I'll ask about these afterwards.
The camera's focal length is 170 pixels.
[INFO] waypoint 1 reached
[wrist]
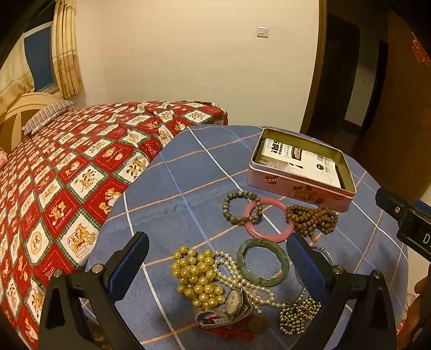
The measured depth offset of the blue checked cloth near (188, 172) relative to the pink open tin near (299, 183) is 5.7 cm.
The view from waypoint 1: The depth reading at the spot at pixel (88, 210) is 23.1 cm.
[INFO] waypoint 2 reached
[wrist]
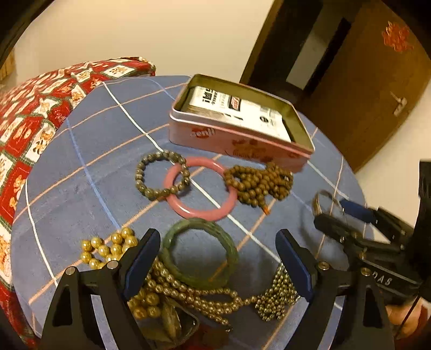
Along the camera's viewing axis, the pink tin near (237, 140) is 19.0 cm out.
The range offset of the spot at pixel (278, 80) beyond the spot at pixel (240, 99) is 213.9 cm.
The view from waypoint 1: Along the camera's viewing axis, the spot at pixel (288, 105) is 118.4 cm out.
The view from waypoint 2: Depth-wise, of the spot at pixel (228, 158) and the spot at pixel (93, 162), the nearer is the spot at pixel (93, 162).
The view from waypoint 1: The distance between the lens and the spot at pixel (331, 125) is 216.6 cm.
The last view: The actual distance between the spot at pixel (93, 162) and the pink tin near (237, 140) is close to 17.2 cm.
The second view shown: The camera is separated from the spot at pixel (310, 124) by 33.5 cm.
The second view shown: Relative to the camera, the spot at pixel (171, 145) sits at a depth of 19.6 cm.
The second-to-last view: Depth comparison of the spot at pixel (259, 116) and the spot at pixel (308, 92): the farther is the spot at pixel (259, 116).
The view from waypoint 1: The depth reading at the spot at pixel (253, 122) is 142.0 cm.
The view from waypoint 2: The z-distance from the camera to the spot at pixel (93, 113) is 18.3 cm.
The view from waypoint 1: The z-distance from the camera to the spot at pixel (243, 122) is 145.1 cm.
